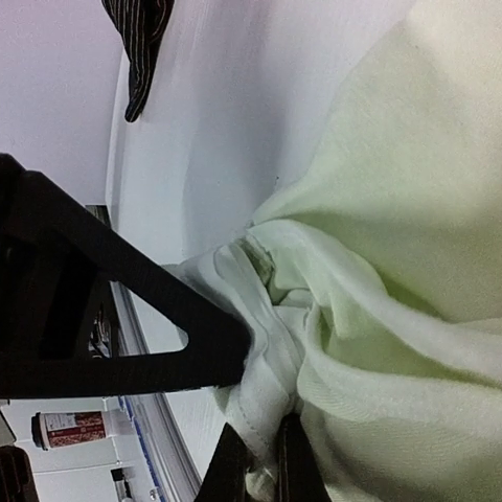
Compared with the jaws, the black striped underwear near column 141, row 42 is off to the left.
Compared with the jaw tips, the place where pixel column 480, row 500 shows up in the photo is lower.
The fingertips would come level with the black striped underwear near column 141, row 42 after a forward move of 23 centimetres.
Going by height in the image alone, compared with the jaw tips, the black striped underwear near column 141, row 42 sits higher.
